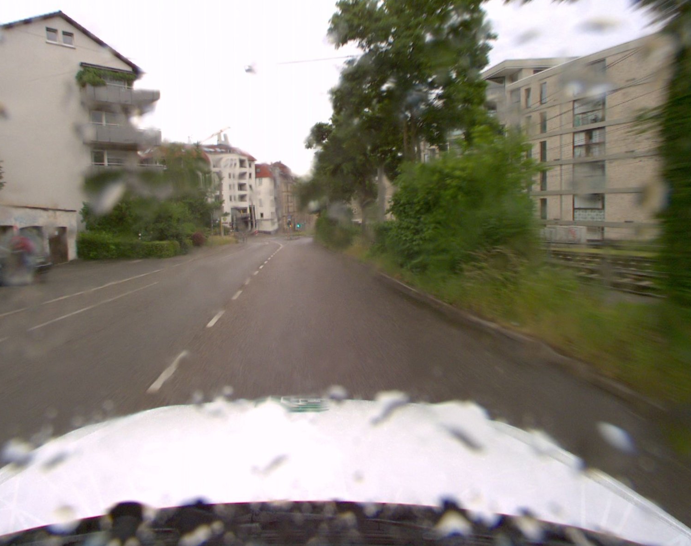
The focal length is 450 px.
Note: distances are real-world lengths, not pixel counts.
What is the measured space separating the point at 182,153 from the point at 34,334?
65.1 metres

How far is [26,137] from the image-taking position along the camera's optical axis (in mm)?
26238

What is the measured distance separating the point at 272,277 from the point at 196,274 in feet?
12.8

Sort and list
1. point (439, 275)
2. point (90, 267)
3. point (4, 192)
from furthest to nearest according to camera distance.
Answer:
1. point (4, 192)
2. point (90, 267)
3. point (439, 275)

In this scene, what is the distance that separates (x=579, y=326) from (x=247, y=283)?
9.38 m

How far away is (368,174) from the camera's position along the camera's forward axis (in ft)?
86.8

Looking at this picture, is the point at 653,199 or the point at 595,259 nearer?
the point at 653,199

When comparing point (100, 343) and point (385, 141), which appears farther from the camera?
point (385, 141)

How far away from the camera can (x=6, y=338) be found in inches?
262

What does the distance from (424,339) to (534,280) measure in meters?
2.44

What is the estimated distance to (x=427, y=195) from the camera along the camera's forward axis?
978cm

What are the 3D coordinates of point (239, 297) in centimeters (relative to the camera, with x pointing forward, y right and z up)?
(1028, -253, -56)

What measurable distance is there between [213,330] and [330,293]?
4.21 metres

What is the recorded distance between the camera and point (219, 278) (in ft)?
49.6

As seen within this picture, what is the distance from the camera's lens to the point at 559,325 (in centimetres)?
596

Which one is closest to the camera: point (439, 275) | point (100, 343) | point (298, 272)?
point (100, 343)

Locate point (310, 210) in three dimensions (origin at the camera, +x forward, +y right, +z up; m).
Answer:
(73.67, -6.28, 10.35)

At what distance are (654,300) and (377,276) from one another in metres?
9.39

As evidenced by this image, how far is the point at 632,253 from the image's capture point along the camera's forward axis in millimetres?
5349

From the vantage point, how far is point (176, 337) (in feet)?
21.0

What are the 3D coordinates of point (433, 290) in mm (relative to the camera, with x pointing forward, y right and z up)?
(10138, 1817, -329)

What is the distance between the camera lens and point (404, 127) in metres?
14.3

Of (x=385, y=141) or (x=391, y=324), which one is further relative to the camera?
(x=385, y=141)
